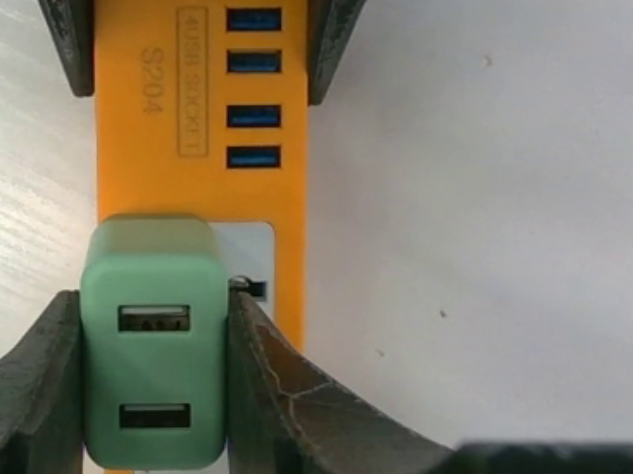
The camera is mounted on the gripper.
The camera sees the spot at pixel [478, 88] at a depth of 21.5cm.
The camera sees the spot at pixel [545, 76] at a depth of 21.8cm.
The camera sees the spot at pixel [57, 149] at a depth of 19.3cm.
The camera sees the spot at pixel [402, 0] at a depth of 20.7cm.
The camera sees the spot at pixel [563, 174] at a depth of 22.3cm.
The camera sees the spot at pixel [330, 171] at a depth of 21.0cm.
